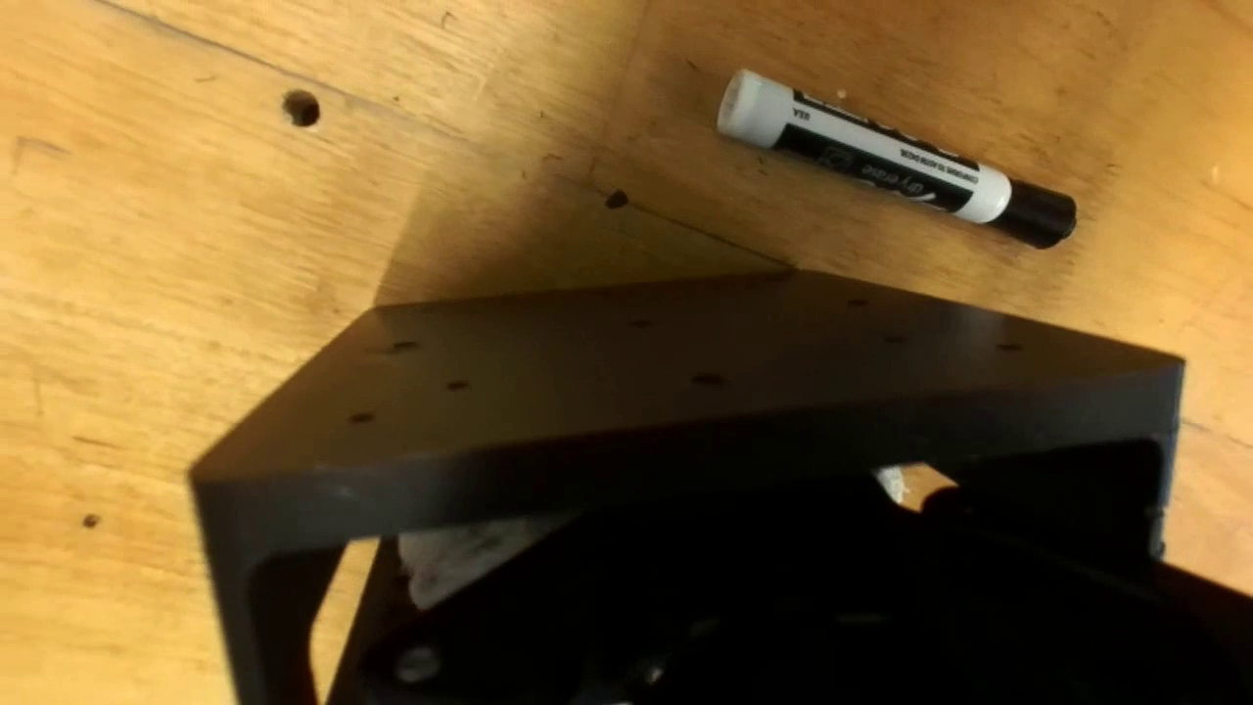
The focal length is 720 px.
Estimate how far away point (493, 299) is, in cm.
21.4
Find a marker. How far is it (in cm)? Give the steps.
Location: (771, 116)
Edges: (889, 189), (908, 135)
Size in pixels = √((908 - 889)² + (189 - 135)²) = 57 px
Real size ≈ 1.6 cm
Distance from the camera = focal length · real size / size in pixels = 720 · 1.6 / 57 = 20.2 cm
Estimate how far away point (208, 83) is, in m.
0.19
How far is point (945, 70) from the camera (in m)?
0.22
